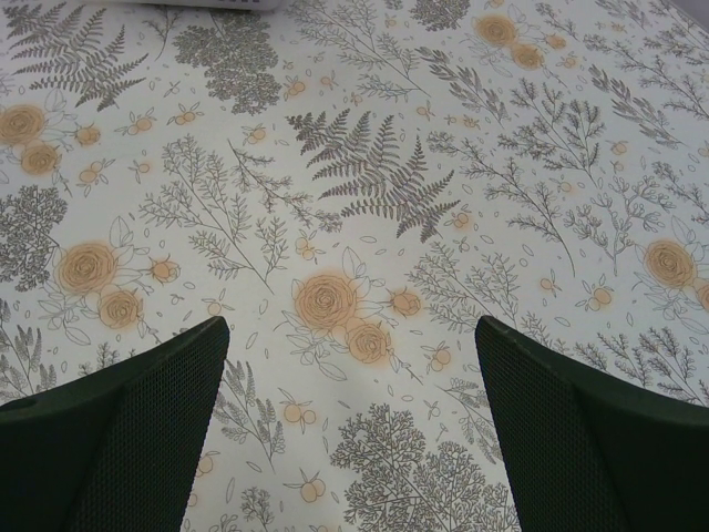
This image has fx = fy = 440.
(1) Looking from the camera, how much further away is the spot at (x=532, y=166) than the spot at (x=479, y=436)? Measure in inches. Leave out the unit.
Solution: 3
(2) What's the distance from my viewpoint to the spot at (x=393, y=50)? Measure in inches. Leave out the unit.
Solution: 16
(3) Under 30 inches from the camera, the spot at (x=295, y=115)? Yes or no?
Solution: yes
